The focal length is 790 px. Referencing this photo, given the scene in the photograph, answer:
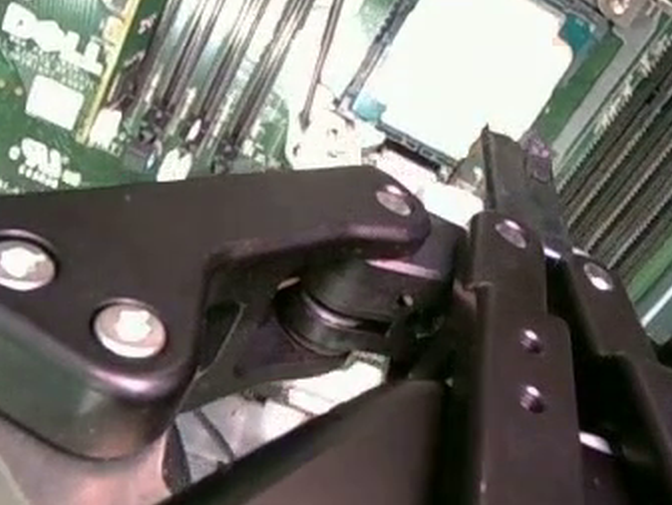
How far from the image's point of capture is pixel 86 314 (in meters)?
0.073

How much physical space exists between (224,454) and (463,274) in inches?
9.00

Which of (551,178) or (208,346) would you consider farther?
(551,178)

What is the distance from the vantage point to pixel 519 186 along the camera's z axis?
0.141 m

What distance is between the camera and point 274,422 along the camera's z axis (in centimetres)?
31.2

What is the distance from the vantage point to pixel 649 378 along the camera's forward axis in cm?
9.4

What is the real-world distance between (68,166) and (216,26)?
0.066 meters

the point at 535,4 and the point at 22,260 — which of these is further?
the point at 535,4

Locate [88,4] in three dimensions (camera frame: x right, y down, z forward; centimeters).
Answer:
(-6.4, -6.5, 21.4)

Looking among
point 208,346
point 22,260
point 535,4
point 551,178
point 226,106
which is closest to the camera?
point 22,260

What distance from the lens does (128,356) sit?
70mm

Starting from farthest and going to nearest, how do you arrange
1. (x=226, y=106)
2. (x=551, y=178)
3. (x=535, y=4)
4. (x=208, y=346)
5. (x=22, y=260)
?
(x=226, y=106) > (x=535, y=4) > (x=551, y=178) > (x=208, y=346) > (x=22, y=260)

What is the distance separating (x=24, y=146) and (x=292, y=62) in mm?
84

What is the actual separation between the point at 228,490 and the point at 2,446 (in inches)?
0.79

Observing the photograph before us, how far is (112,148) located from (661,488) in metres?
0.193

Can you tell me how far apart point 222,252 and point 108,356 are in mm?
22

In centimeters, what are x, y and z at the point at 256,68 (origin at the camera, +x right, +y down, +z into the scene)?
(-2.1, -5.0, 21.6)

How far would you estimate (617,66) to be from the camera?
20.5 centimetres

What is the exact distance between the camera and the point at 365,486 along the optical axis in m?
0.072

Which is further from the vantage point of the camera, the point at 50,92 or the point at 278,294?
the point at 50,92

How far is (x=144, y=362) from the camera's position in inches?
2.78

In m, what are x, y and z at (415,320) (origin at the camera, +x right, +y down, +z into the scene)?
(0.012, 0.010, 0.115)

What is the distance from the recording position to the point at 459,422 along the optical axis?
0.079m
